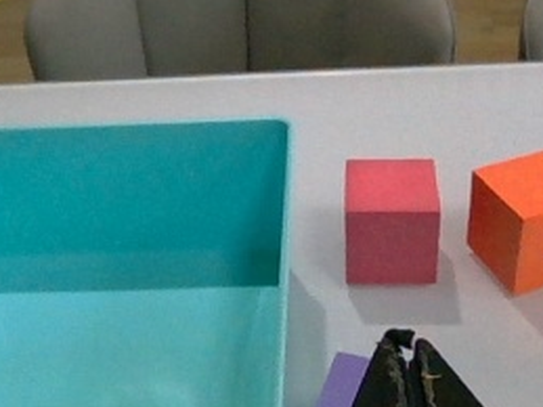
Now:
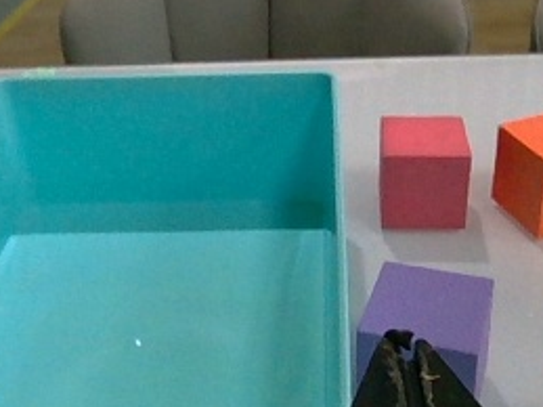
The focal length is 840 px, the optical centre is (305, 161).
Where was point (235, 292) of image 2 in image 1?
[186, 365]
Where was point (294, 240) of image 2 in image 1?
[252, 299]
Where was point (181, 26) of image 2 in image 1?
[154, 26]
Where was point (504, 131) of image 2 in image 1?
[477, 177]
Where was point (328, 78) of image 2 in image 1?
[285, 126]
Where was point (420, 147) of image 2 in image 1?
[386, 200]
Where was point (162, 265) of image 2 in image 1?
[111, 330]
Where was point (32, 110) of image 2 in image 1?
out of view
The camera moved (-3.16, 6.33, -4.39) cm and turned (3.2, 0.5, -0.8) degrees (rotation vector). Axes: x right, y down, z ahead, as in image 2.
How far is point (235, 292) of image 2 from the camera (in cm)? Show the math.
Match in image 1: (186, 365)
Lens distortion: small
Corrected for the turn = (186, 365) rotated by (-3.2, -0.5, 0.8) degrees = (173, 414)
Shift in y = 414 - 292 = 122 px
Pixels from centre = 414 - 161 = 253 px
Depth = (focal length * move down - pixels from centre * move ahead) / shift = (840 * 6.33 - 253 * (-4.39)) / 122 = (5317.2 - (-1110.67)) / 122 = 6427.87 / 122 = 52.7 cm
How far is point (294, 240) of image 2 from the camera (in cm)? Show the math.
Match in image 1: (252, 299)
Lens distortion: small
Corrected for the turn = (252, 299) rotated by (-3.2, -0.5, 0.8) degrees = (242, 347)
Shift in y = 347 - 240 = 107 px
Pixels from centre = 347 - 161 = 186 px
Depth = (focal length * move down - pixels from centre * move ahead) / shift = (840 * 6.33 - 186 * (-4.39)) / 107 = (5317.2 - (-816.54)) / 107 = 6133.74 / 107 = 57.3 cm
